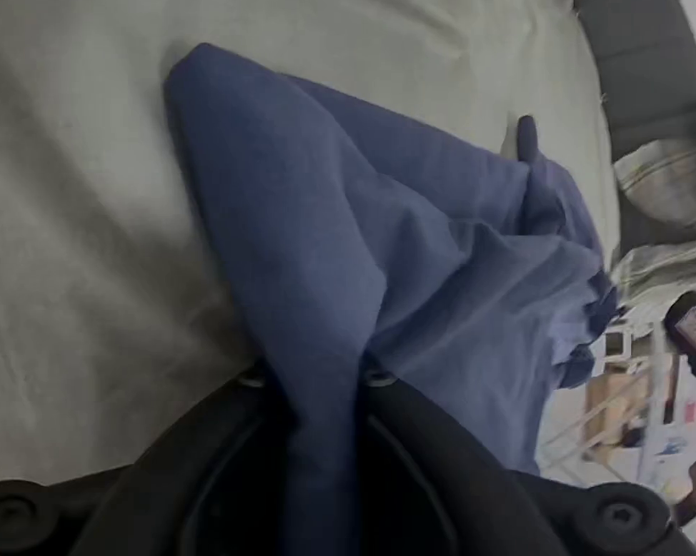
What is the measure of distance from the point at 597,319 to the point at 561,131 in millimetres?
242

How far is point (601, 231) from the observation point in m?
0.617

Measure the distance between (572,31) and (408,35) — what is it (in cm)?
71.5

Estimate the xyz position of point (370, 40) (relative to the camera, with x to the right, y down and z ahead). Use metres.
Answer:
(0.010, -0.089, 0.135)

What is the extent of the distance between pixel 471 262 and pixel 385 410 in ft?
0.283

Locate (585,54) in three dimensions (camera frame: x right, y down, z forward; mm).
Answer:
(502, -418, 654)

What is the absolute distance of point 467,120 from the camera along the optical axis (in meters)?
0.207

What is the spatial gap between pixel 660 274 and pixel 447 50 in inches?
29.66

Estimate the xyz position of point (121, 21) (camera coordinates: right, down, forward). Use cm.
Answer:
(-4.9, -5.3, 6.5)

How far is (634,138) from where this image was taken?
26.55 inches

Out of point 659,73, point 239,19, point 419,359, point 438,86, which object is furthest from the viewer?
point 659,73

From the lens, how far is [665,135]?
24.99 inches

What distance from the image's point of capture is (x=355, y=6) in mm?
126

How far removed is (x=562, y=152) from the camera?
0.422 meters

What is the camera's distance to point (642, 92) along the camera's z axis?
0.646m

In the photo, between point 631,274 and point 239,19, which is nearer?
point 239,19

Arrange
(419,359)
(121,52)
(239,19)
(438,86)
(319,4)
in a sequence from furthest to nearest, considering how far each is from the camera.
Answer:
(438,86)
(419,359)
(319,4)
(239,19)
(121,52)

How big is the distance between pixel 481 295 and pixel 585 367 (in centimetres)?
25.7

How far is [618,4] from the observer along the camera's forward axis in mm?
626

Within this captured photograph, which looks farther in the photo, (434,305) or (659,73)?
(659,73)

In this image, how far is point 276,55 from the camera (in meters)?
0.099

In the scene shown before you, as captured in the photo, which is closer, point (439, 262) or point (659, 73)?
point (439, 262)

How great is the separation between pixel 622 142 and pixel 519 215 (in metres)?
0.683
